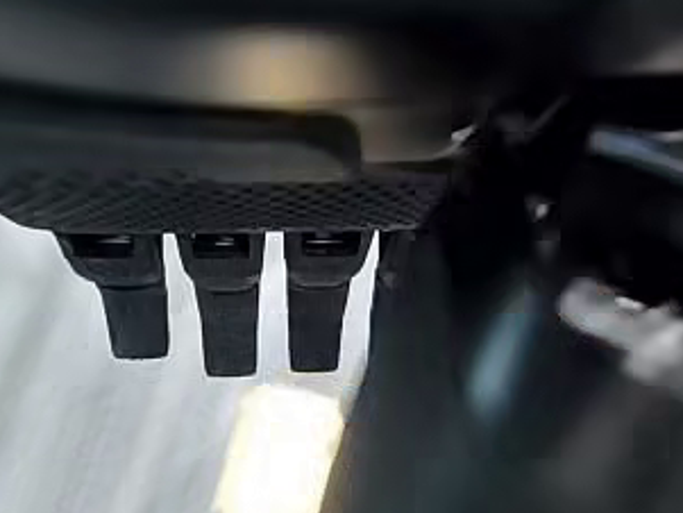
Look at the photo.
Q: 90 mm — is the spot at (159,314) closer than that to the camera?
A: No.
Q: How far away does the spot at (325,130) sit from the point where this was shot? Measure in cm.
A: 6.2
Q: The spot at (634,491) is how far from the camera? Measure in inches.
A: 2.5
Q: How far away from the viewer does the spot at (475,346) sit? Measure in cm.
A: 6.9
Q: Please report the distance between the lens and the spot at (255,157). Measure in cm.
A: 6.4
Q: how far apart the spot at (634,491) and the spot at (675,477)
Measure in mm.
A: 4
